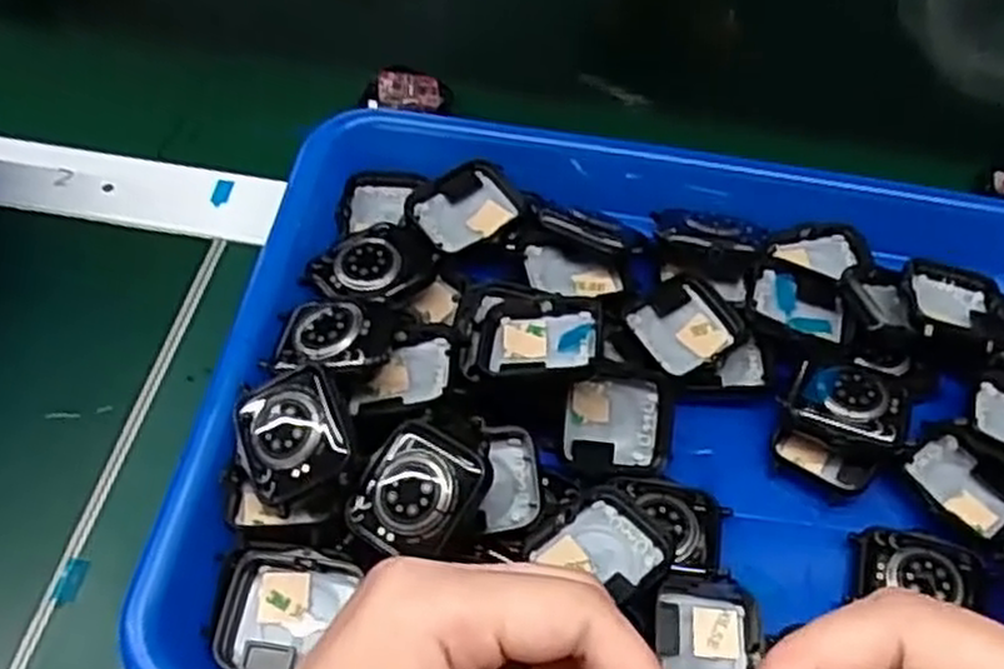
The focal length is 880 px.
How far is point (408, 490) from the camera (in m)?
0.262
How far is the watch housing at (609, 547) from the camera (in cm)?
27.8
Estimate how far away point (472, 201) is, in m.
0.344
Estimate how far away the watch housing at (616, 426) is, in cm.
30.2
